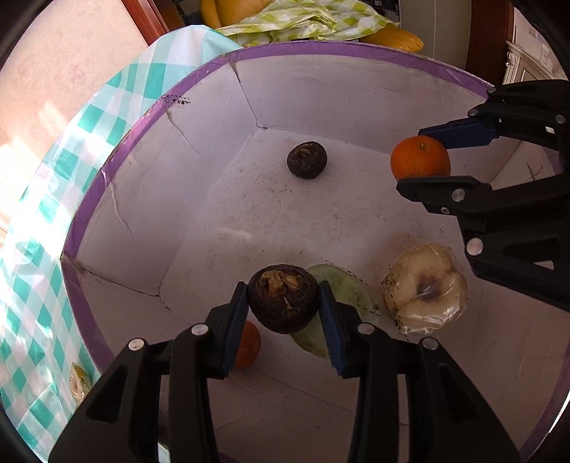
The range from the camera to point (202,321) is 175 mm.
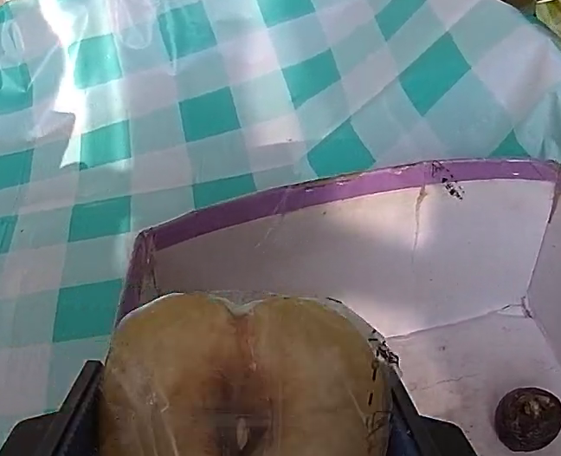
The range from the camera to point (235,298) is 117 mm.
